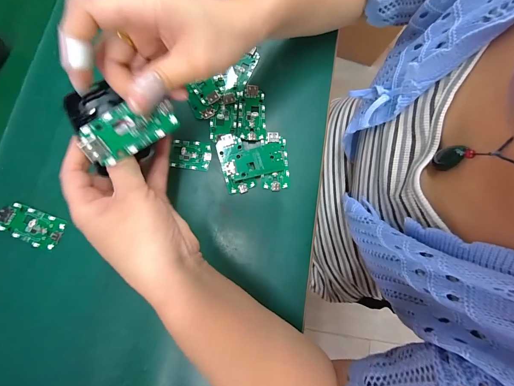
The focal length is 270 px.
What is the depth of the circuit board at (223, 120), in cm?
30.3
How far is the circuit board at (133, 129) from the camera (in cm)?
18.3
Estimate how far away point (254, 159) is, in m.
0.286
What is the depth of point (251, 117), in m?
0.300
